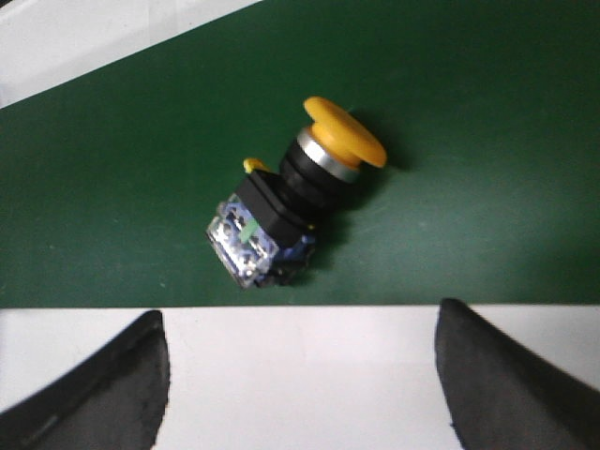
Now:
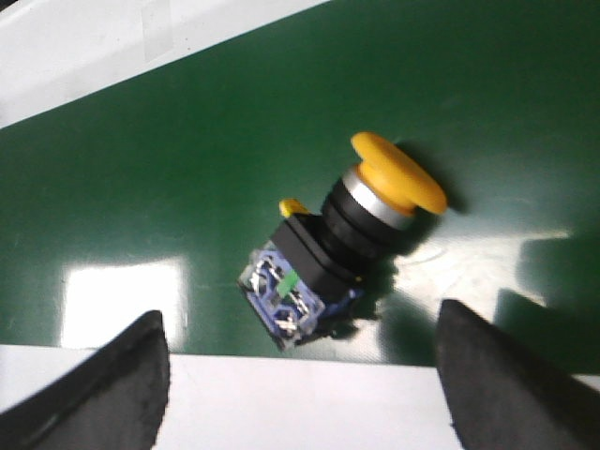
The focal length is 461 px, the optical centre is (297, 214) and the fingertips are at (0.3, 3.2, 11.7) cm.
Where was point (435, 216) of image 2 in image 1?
[379, 172]
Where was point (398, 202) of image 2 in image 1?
[345, 157]
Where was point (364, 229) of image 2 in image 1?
[314, 180]
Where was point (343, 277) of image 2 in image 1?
[296, 224]
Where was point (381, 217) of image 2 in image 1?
[329, 170]
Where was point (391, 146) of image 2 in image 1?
[340, 110]
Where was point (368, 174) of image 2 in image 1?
[319, 134]
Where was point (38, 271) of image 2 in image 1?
[31, 239]
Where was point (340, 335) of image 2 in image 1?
[298, 281]
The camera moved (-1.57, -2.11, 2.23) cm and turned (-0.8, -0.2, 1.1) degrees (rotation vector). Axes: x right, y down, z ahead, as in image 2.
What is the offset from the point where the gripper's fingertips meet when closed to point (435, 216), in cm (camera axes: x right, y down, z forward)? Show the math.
In image 1: (379, 172)
Lens distortion: small
With the camera's turn undone = (379, 172) rotated by (0.8, 0.2, -1.1) degrees = (380, 164)
Disparity in x = 380 − 435 = -55 px
Pixels from centre = 380 − 297 = 83 px
Depth = (focal length × move right − pixels from centre × move ahead) ÷ disparity = (461 × (-1.57) − 83 × 2.23) ÷ (-55) = (-723.77 − 185.09) ÷ (-55) = -908.86 ÷ (-55) = 16.5 cm
Right of the camera = (x − centre x) × depth ÷ focal length = (435 − 297) × 16.5 ÷ 461 = 4.9 cm
Down from the camera = (y − centre y) × depth ÷ focal length = (216 − 214) × 16.5 ÷ 461 = 0.1 cm
From the fingertips = (right, down, depth) − fingertips = (4.9, 0.1, 16.5) − (0.3, 3.2, 11.7) = (4.6, -3.1, 4.8) cm
Would the fingertips close on that exact spot? no
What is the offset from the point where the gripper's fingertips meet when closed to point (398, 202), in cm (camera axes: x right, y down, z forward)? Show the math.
In image 1: (345, 157)
Lens distortion: small
With the camera's turn undone = (345, 157) rotated by (0.8, 0.2, -1.1) degrees = (346, 150)
Disparity in x = 346 − 398 = -52 px
Pixels from centre = 346 − 297 = 49 px
Depth = (focal length × move right − pixels from centre × move ahead) ÷ disparity = (461 × (-1.57) − 49 × 2.23) ÷ (-52) = (-723.77 − 109.27) ÷ (-52) = -833.04 ÷ (-52) = 16.0 cm
Right of the camera = (x − centre x) × depth ÷ focal length = (398 − 297) × 16.0 ÷ 461 = 3.5 cm
Down from the camera = (y − centre y) × depth ÷ focal length = (202 − 214) × 16.0 ÷ 461 = -0.4 cm
From the fingertips = (right, down, depth) − fingertips = (3.5, -0.4, 16.0) − (0.3, 3.2, 11.7) = (3.2, -3.6, 4.3) cm
Would the fingertips close on that exact spot? no
